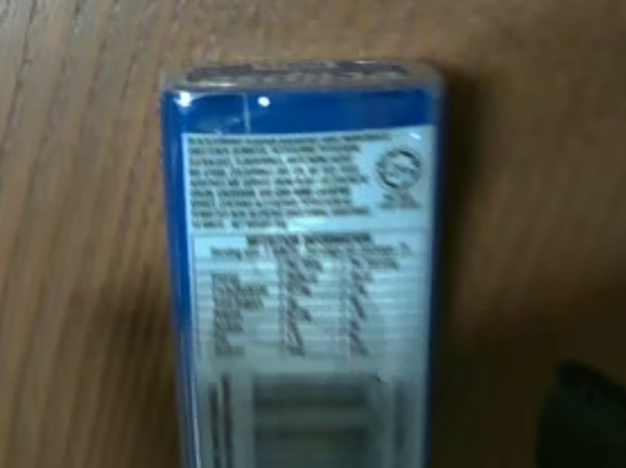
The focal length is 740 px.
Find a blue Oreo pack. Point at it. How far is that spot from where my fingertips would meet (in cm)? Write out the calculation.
Where the fingertips would meet: pixel (213, 399), depth ≈ 9.5 cm
Blue Oreo pack: pixel (301, 139), depth ≈ 9.9 cm
Forward = object depth - fingertip depth = 9.9 - 9.5 = 0.4 cm
Right of the fingertips ≈ 1.2 cm
Down from the fingertips ≈ -3.4 cm
Straight-line distance = √(forward² + right² + down²) = √(0.4² + 1.2² + (-3.4)²) = 3.6 cm
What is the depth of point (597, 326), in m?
0.130
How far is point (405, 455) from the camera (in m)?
0.114
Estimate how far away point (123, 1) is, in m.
0.119
